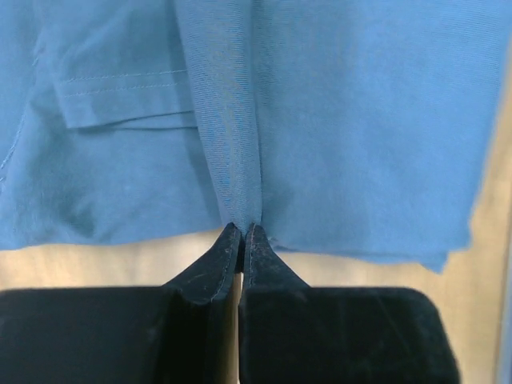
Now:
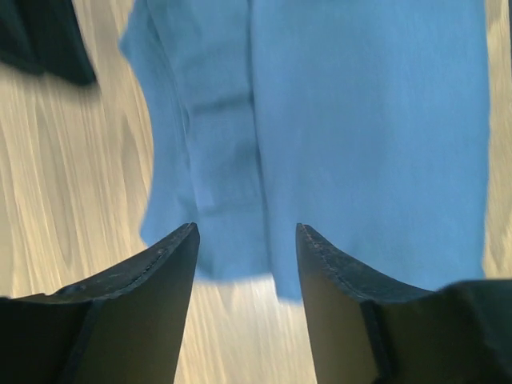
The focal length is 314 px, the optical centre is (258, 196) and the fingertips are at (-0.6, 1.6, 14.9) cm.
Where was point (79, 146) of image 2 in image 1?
out of view
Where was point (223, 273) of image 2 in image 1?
[118, 234]
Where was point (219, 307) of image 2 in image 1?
[118, 279]
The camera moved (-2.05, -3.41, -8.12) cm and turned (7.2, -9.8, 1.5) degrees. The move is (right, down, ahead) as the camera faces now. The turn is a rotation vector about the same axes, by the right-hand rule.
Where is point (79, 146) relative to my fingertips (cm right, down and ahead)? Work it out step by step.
In image 1: out of view, so can't triangulate
Estimated depth: about 27.8 cm
Right of the camera: about -16.0 cm
Down from the camera: about -4.5 cm
Offset = (right, down, depth) - fingertips = (-16.0, -4.5, 27.8) - (-0.6, 1.6, 14.9) = (-15.4, -6.1, 12.9) cm
Between the fingers? no
